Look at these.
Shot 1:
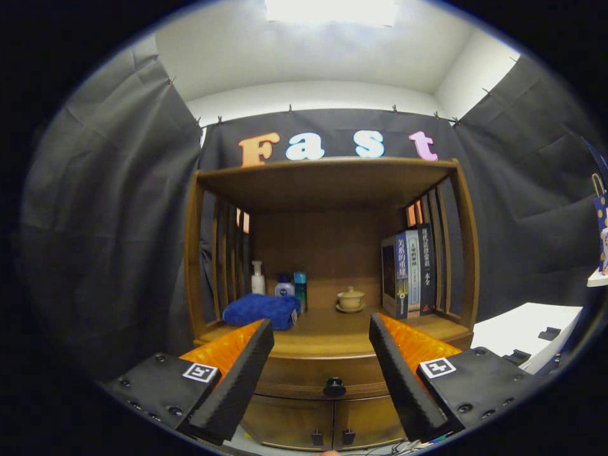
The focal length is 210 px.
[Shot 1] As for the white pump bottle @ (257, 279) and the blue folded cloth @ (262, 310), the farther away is the white pump bottle.
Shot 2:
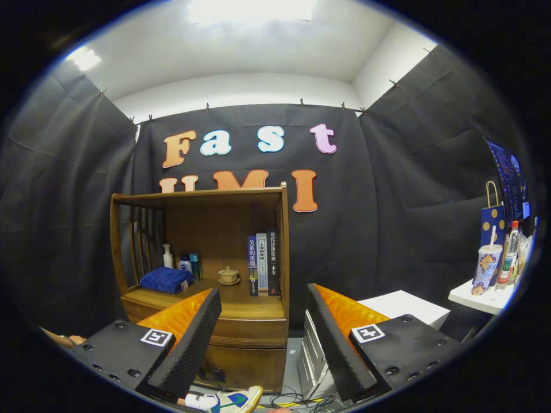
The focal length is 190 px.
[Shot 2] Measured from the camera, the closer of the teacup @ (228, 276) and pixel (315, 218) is the teacup @ (228, 276).
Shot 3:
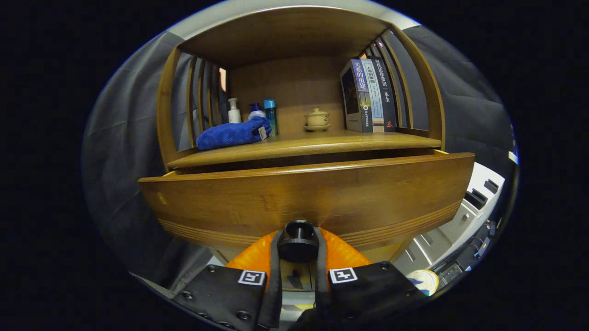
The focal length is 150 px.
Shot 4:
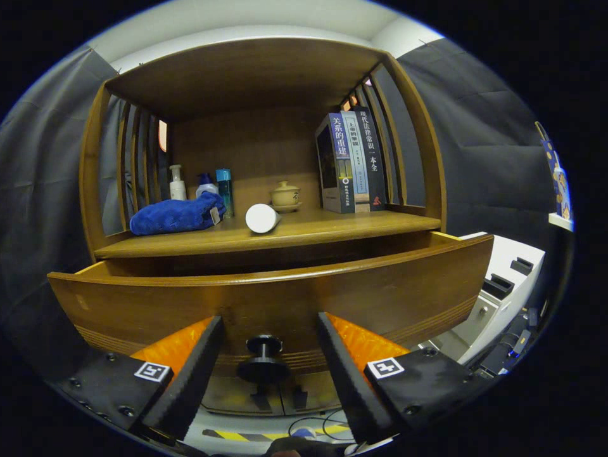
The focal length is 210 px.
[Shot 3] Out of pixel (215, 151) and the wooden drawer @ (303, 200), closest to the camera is the wooden drawer @ (303, 200).
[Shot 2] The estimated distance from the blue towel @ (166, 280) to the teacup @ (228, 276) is 0.257 m.
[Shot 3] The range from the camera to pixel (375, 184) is 0.140 m.
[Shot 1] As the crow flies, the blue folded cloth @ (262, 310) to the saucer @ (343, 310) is 0.249 m.
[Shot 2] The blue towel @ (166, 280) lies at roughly 0.569 m from the camera.
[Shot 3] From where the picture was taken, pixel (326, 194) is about 0.147 m away.
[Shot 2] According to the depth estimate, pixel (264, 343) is 0.410 m from the camera.
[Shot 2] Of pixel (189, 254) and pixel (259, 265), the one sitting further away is pixel (189, 254).
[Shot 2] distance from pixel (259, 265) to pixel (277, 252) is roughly 0.081 m
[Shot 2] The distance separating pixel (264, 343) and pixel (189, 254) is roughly 0.582 m.
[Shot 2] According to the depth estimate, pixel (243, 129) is 1.252 m from the camera.
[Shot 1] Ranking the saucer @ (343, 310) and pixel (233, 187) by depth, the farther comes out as the saucer @ (343, 310).
